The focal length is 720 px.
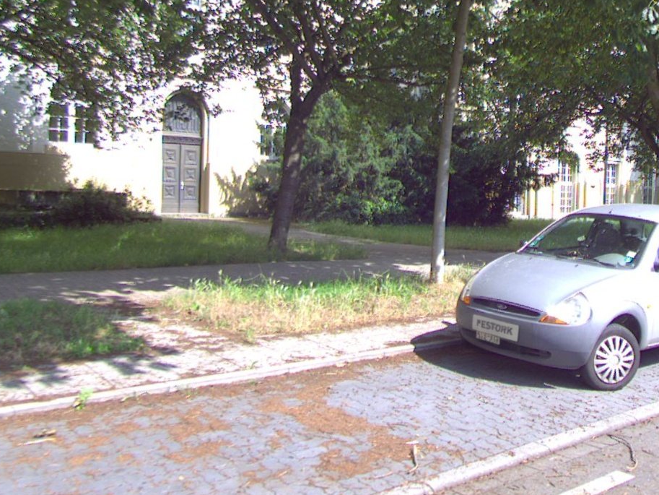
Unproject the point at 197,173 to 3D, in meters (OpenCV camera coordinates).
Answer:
(-5.05, -2.78, 28.21)

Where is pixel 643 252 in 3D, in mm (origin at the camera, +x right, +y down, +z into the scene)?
(2741, 47, 6038)

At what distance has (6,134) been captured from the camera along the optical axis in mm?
23896

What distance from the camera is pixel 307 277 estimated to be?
388 inches

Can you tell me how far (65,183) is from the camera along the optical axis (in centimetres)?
2211

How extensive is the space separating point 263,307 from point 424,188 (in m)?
18.4

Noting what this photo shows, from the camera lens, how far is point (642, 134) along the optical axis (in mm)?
25622

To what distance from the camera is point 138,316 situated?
7535 millimetres

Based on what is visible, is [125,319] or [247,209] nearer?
[125,319]

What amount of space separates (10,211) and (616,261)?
1661 cm

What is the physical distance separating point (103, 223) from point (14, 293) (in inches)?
401

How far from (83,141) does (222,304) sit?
22625mm

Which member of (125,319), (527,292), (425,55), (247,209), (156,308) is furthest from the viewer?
(247,209)

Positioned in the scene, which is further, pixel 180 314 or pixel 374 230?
pixel 374 230

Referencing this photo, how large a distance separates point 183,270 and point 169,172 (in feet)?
57.1

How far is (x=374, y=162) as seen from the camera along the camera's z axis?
2401 cm

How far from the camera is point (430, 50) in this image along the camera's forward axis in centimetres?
1462

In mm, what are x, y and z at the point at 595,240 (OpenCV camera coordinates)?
(2829, -60, 7418)

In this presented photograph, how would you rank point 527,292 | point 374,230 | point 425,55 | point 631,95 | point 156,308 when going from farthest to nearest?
point 631,95
point 374,230
point 425,55
point 156,308
point 527,292

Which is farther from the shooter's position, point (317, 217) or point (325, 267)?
point (317, 217)

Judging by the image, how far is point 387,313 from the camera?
25.9 ft

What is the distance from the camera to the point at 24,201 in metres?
19.8

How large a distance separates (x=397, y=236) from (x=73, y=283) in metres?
11.6
